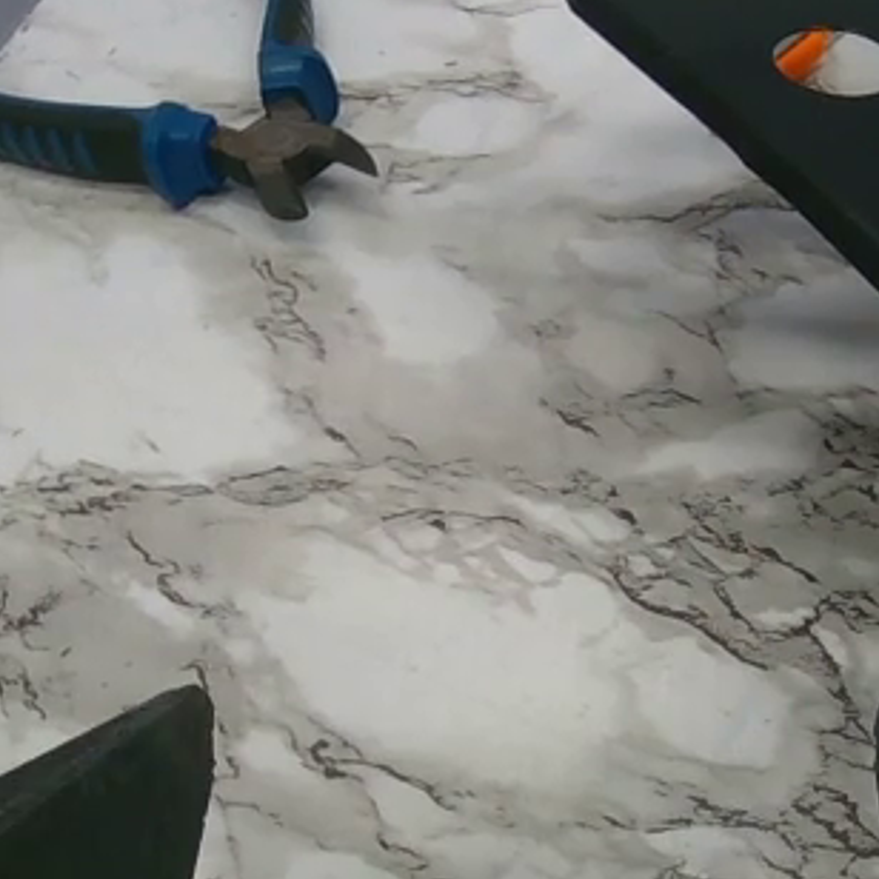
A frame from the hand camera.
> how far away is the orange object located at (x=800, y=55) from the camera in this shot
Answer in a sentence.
Seen from the camera, the orange object located at (x=800, y=55) lies at a depth of 19.5 cm.
